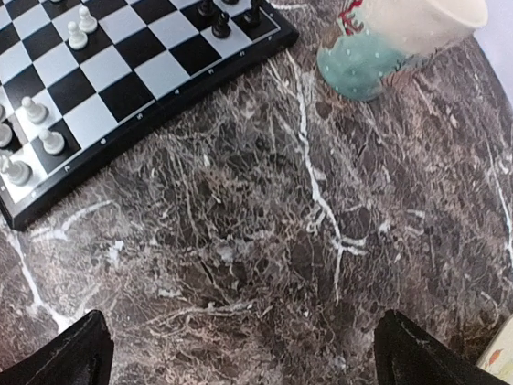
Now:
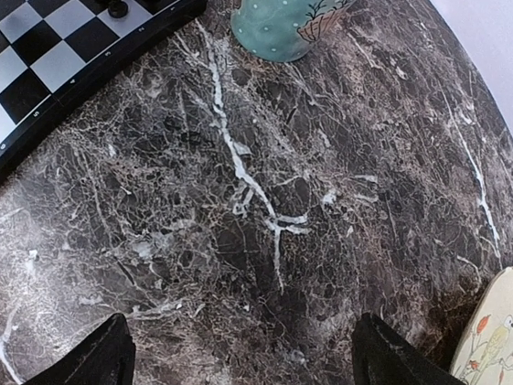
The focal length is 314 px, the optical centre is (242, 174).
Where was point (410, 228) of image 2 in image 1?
[446, 261]
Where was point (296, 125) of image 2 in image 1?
[365, 160]
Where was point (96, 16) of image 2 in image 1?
[199, 32]
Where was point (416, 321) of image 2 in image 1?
hidden
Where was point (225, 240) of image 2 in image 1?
[297, 252]
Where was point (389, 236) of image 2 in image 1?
[428, 266]
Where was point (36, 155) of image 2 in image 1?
[131, 154]
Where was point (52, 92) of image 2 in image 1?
[156, 99]
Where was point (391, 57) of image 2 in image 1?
[447, 105]
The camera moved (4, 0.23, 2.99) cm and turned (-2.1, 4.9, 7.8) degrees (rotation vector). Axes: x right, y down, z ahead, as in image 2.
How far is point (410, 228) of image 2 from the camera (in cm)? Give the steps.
In image 1: (446, 261)
Lens distortion: too large to triangulate
Depth by eye ≈ 24.2 cm
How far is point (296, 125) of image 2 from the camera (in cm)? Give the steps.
In image 1: (365, 160)
Lens distortion: too large to triangulate
Depth by eye ≈ 23.7 cm
